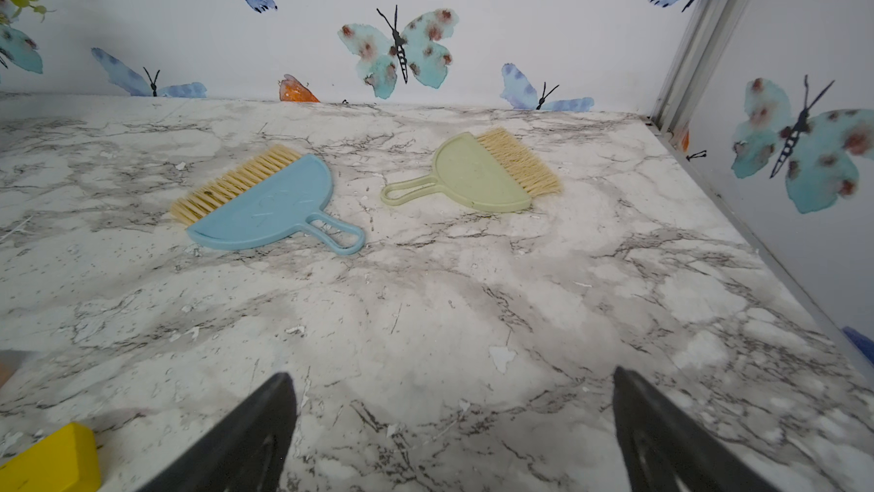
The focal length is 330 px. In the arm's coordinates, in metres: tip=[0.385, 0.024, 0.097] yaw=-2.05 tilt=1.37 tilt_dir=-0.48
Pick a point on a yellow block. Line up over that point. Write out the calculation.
Yellow block: pixel (60, 473)
Where the gripper would land: (439, 487)
Gap right in the picture ≈ -0.158 m
Gap up in the picture ≈ -0.002 m
Picture right, in the arm's axes = (cos(yaw), sin(yaw)) = (cos(-2.05), sin(-2.05)) = (-0.461, -0.887)
Picture up, in the arm's axes = (-sin(yaw), cos(yaw)) = (0.887, -0.461)
Move = gap right * picture right + gap up * picture up = -0.158 * (-0.461, -0.887) + (-0.002) * (0.887, -0.461) = (0.071, 0.141) m
Target = tip + move = (0.385, 0.024) + (0.071, 0.141) = (0.456, 0.165) m
Length of the move = sqrt(0.071^2 + 0.141^2) = 0.158 m
Lined up before the move (within 0.02 m)? 0.158 >= 0.02, so no
